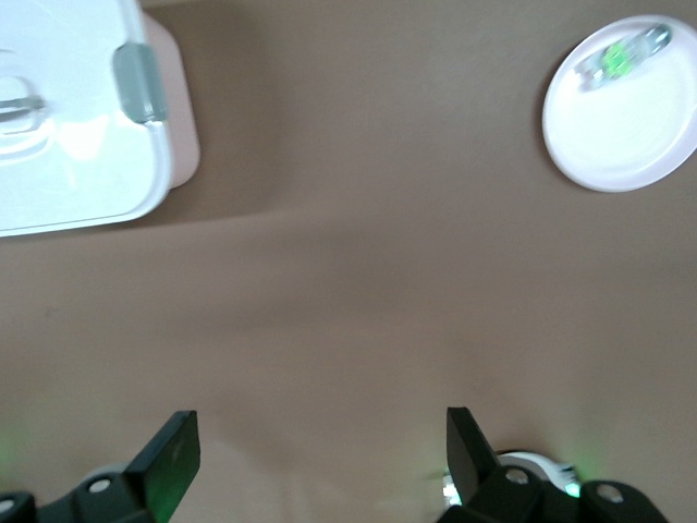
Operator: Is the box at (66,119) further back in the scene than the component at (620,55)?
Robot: Nope
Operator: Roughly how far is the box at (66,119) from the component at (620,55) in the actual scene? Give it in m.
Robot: 0.563
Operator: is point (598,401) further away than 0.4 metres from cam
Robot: Yep
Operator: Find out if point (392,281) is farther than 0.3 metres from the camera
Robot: Yep
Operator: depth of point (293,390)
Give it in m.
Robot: 0.630
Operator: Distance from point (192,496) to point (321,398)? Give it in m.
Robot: 0.303
